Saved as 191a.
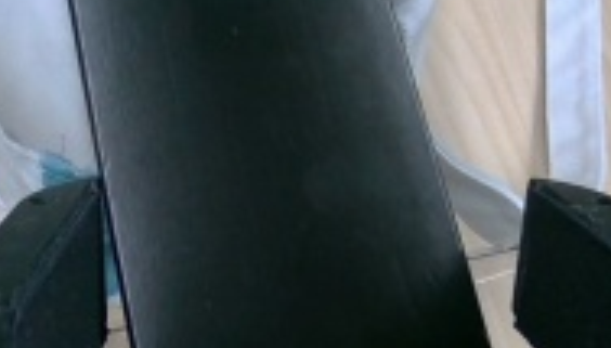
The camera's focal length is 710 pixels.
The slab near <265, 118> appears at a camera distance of 0.102 m.
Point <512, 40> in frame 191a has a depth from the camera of 0.335 m.
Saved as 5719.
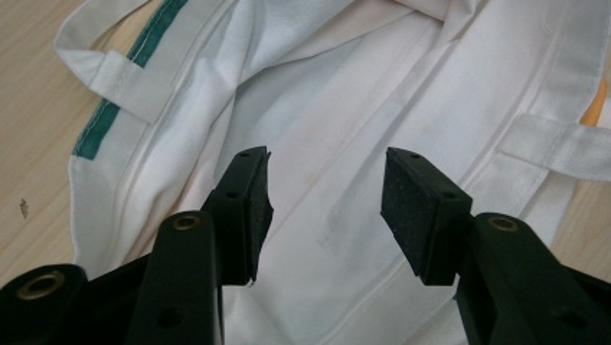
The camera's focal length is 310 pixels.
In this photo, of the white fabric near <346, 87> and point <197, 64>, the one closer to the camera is point <197, 64>.
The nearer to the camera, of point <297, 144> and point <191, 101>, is point <191, 101>.
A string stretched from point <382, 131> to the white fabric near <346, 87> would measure 0.044 m.
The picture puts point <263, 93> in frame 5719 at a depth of 0.229 m.
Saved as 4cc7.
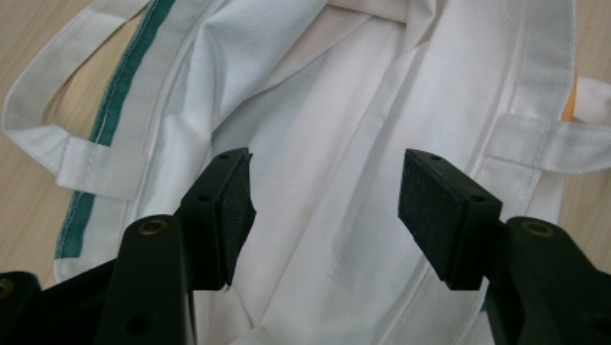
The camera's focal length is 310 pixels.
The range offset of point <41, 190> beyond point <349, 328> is 0.058 m.
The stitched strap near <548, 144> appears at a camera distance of 0.144 m.
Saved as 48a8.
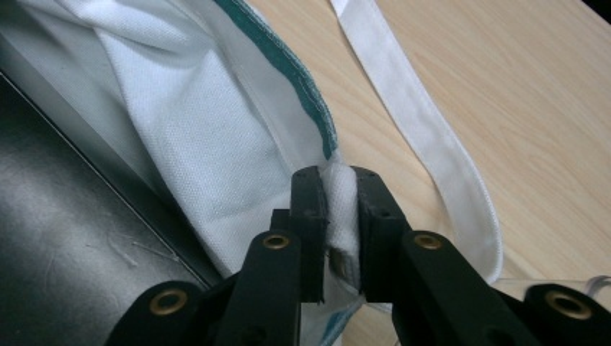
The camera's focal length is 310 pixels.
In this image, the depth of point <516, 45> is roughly 0.232 m.
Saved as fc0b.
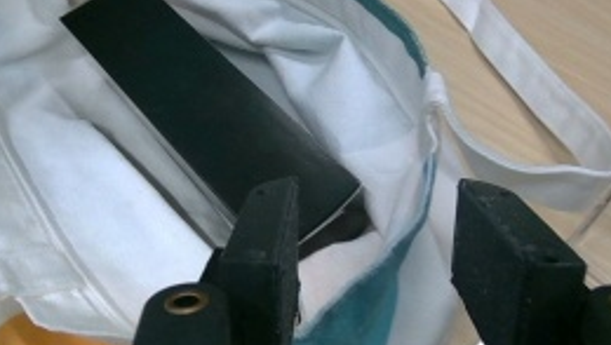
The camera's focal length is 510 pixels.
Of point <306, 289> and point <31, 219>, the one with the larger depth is point <31, 219>.
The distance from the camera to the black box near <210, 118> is 0.237 m.
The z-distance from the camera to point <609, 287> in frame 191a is 0.080 m.
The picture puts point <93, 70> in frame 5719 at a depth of 0.195 m.
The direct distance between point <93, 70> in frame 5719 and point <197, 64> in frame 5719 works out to 0.069 m.
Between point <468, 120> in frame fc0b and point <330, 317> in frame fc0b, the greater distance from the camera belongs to point <468, 120> in frame fc0b.
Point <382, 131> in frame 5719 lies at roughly 0.204 m from the camera.
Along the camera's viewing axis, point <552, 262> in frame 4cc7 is 0.062 m out.
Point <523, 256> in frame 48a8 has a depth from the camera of 0.180 m.
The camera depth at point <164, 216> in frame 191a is 0.097 m.
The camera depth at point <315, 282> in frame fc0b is 0.195 m.
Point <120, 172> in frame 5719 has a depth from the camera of 0.168 m.
